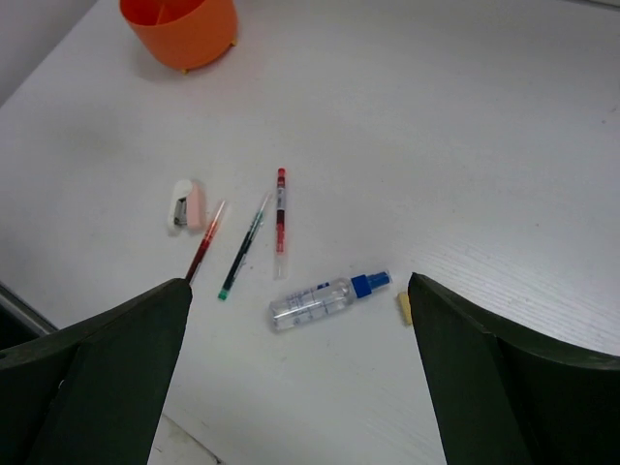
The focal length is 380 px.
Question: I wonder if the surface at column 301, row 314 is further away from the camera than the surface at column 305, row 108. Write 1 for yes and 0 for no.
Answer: 0

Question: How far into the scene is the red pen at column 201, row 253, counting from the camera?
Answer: 46.2 cm

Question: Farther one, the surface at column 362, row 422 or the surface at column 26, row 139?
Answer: the surface at column 26, row 139

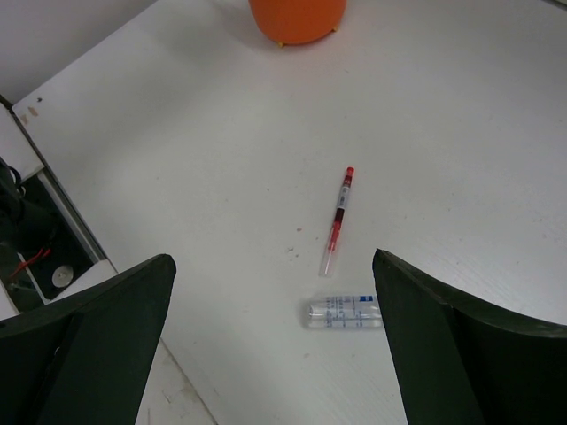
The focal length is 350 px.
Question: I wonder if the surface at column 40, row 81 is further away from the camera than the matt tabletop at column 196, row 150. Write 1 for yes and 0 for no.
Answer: 1

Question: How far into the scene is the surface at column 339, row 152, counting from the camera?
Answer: 46.0 cm

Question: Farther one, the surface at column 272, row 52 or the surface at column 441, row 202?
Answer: the surface at column 272, row 52

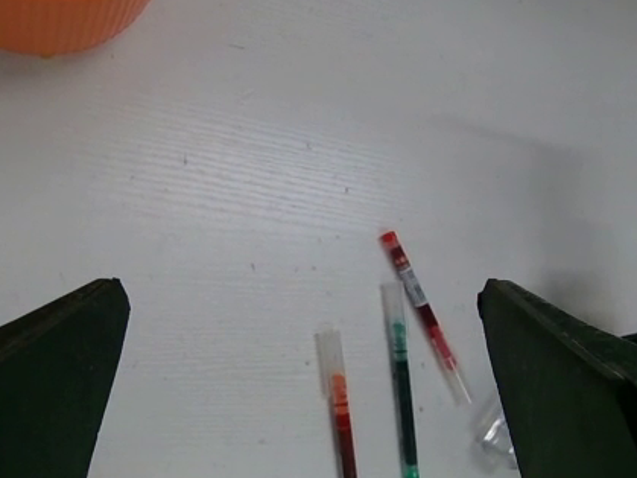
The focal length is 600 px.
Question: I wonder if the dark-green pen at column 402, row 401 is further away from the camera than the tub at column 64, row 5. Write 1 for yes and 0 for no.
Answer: 1

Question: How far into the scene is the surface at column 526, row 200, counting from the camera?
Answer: 50.2 cm

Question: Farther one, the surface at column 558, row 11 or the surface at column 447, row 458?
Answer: the surface at column 558, row 11

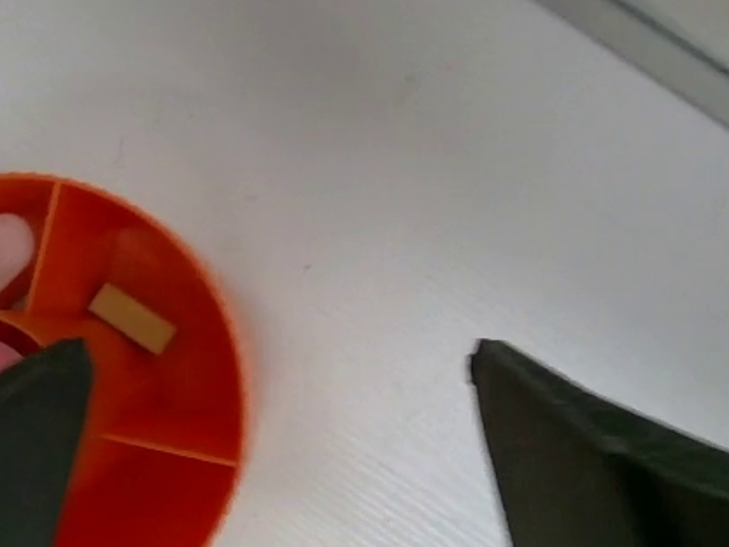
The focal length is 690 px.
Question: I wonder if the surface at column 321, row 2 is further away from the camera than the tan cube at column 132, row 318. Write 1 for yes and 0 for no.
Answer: 1

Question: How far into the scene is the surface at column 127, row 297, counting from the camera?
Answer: 24.6 cm

